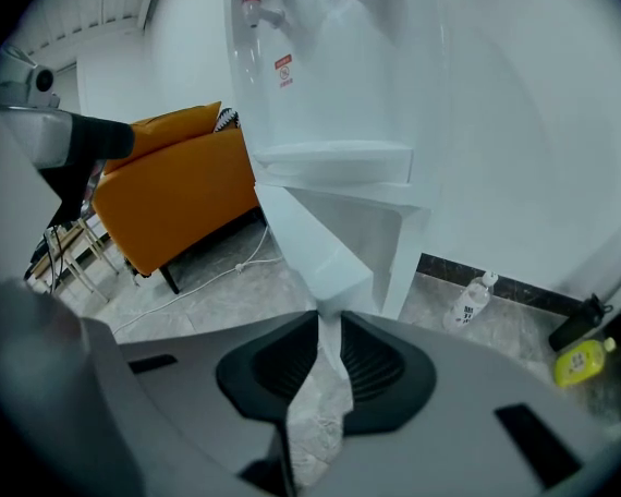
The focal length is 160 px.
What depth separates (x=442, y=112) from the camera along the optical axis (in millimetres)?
78

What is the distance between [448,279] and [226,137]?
103.6cm

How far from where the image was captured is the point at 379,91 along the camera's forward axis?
0.369 ft

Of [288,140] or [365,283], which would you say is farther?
[288,140]

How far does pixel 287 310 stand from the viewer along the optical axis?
20.69 inches

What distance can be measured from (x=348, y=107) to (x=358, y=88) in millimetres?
24

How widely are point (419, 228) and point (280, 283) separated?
1.713 feet

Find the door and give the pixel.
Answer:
[315,229]

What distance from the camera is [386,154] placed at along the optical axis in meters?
0.120

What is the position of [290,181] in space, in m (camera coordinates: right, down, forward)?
(-0.030, -0.096, 0.225)

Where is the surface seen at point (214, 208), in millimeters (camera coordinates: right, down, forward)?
(-428, -168, 670)

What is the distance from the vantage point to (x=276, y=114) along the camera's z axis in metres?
0.206

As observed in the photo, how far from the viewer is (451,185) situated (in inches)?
11.97

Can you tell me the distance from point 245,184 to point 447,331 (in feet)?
3.204

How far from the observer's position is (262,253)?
0.769 meters

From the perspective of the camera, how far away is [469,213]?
0.308 metres

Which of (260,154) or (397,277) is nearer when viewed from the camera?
(260,154)
